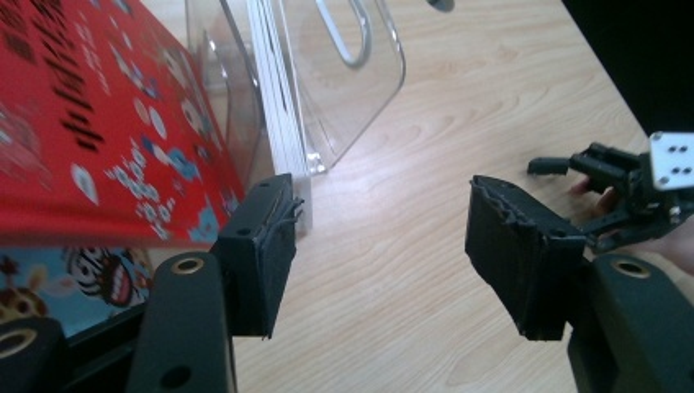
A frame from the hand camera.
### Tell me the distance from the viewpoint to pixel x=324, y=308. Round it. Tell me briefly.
Estimated at 28cm.

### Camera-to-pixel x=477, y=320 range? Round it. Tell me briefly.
Looks like 33cm.

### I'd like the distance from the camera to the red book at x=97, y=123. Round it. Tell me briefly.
Looks like 13cm.

